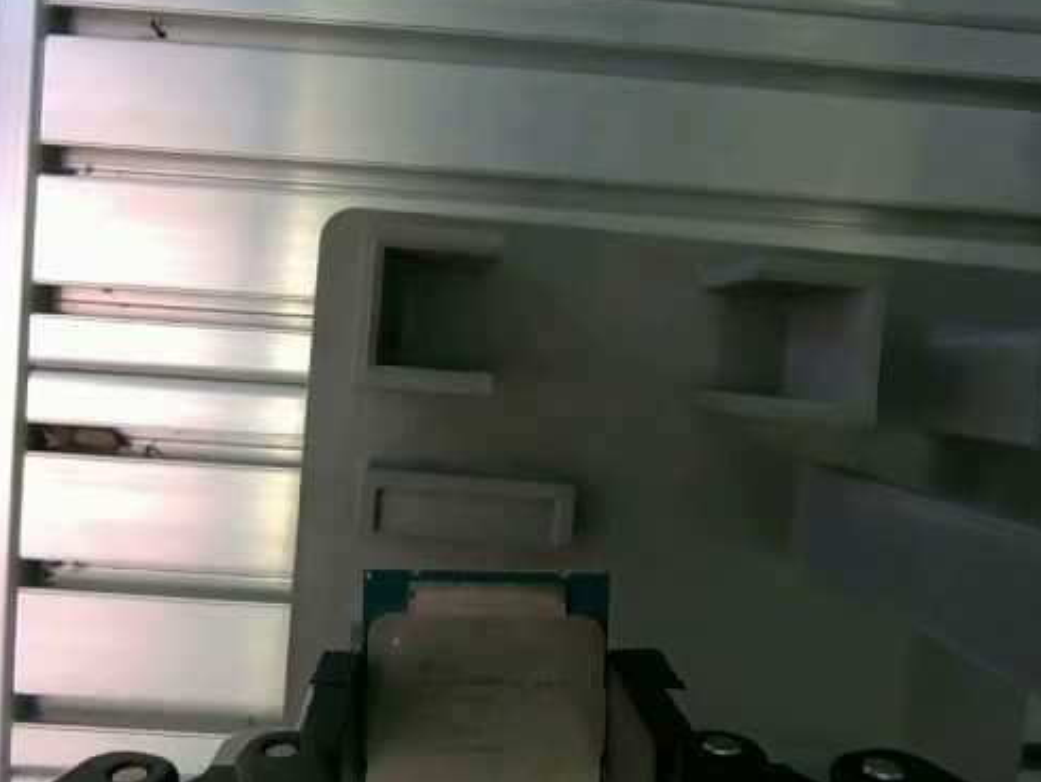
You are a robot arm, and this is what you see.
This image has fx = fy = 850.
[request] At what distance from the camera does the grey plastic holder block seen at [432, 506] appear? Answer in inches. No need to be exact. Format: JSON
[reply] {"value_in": 9}
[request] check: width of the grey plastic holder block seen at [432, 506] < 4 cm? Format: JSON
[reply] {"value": true}
